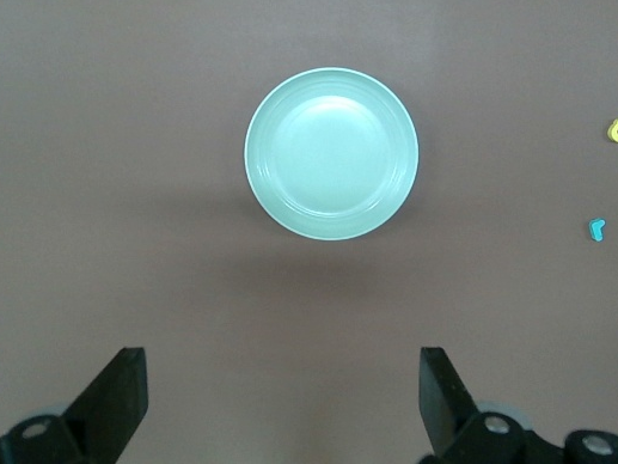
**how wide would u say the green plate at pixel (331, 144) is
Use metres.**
Roughly 0.196 metres.

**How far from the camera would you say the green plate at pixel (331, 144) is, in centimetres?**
Roughly 54.4 centimetres.

